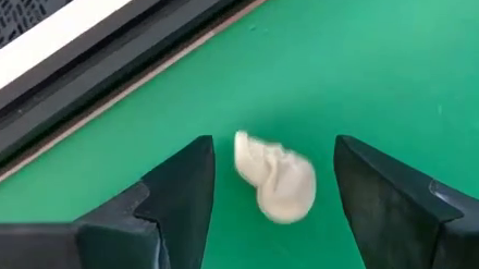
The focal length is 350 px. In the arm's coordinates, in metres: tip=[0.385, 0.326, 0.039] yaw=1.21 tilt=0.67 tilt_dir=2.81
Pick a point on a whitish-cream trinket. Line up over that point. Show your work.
Whitish-cream trinket: pixel (273, 178)
Going straight down, the gripper lands at: (272, 157)
Gap right in the image: about -0.001 m
Gap up in the image: about -0.007 m
Image right, in the arm's axes = (cos(yaw), sin(yaw)) = (cos(1.21), sin(1.21)) = (0.353, 0.936)
Image up, in the arm's axes = (-sin(yaw), cos(yaw)) = (-0.936, 0.353)
Move = gap right * image right + gap up * image up = -0.001 * (0.353, 0.936) + (-0.007) * (-0.936, 0.353) = (0.006, -0.003) m
Goal = tip + move = (0.385, 0.326) + (0.006, -0.003) = (0.391, 0.323) m
Distance to move = sqrt(0.006^2 + (-0.003)^2) = 0.007 m
Lined up to begin with (within 0.02 m)? 0.007 < 0.02, so yes
